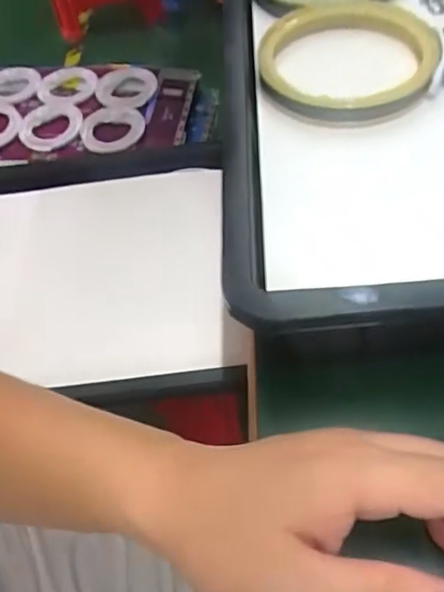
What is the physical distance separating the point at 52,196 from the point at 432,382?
1.983ft

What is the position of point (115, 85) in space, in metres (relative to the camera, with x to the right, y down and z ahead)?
(-0.232, -0.463, 1.259)

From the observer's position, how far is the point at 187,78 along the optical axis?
128.4 centimetres

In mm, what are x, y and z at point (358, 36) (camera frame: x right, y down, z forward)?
(105, -198, 425)

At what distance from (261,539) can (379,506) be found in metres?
0.047

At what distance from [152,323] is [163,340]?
3.0 centimetres

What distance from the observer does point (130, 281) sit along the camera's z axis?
2.698ft

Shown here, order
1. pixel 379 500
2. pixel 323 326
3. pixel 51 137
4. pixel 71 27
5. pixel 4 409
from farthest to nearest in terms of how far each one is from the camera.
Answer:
pixel 71 27 → pixel 51 137 → pixel 4 409 → pixel 323 326 → pixel 379 500

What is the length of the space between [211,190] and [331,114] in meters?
0.421

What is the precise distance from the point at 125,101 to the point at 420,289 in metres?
1.140

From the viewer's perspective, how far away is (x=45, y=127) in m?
1.195

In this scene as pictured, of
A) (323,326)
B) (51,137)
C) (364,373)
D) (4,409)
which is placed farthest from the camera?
(51,137)

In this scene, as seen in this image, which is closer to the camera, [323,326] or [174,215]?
[323,326]

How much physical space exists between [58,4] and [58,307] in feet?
4.491

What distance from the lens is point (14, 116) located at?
1216 mm

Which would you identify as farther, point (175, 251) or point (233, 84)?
point (175, 251)

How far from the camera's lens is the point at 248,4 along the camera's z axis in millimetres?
446

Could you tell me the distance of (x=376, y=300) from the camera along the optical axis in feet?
0.830

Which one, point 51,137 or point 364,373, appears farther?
point 51,137

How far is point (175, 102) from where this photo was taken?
4.057 ft

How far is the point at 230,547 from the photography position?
0.216 metres

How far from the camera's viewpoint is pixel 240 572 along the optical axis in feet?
0.696

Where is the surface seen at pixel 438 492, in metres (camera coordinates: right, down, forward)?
(0.082, 0.075, 0.204)
